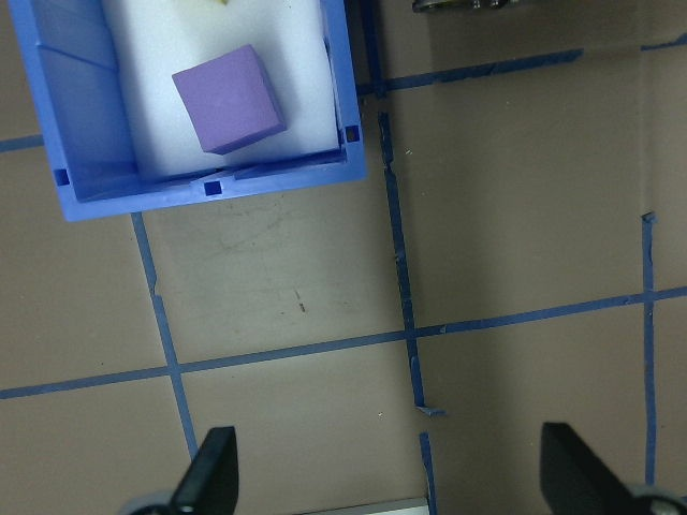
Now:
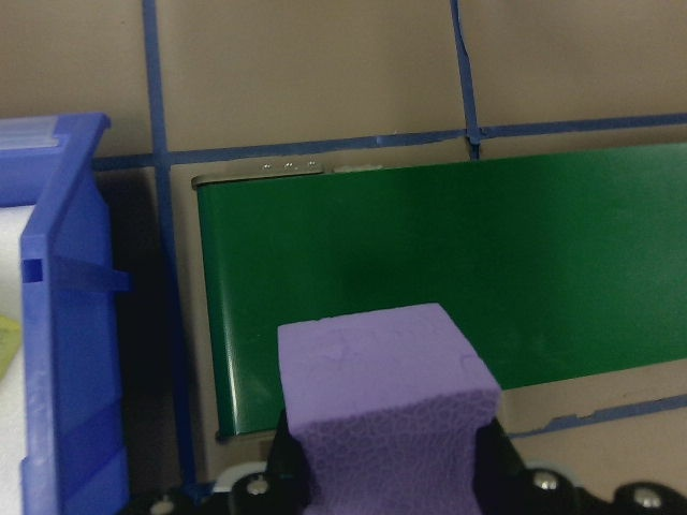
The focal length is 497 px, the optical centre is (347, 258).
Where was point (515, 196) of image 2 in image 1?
out of view
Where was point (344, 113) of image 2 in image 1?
out of view
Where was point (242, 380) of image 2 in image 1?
out of view
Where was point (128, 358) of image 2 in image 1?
out of view
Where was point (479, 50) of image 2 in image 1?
out of view
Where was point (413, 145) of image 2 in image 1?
out of view
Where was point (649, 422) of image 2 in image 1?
out of view
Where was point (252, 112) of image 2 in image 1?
out of view
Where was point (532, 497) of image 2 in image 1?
on the gripper
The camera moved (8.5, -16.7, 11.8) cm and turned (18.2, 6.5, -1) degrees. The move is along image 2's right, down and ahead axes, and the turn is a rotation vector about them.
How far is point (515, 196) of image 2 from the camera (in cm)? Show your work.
Same point in image 1: out of view, so can't triangulate
Depth by eye ≈ 32.1 cm
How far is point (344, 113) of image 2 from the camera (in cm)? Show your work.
Same point in image 1: out of view, so can't triangulate
Depth by eye ≈ 38.6 cm
